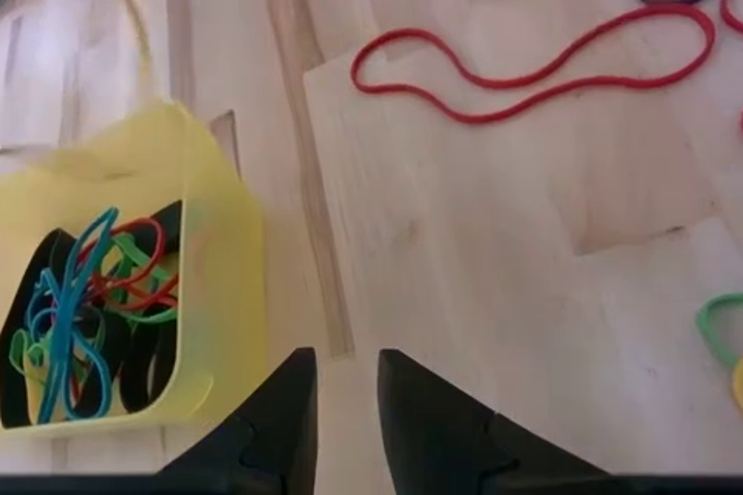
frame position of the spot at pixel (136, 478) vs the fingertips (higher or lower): lower
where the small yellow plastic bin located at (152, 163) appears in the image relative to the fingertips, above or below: above
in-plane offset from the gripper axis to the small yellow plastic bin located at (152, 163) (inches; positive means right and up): (-3.2, 1.1)
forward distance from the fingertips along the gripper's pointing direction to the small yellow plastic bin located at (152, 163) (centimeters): 14.2
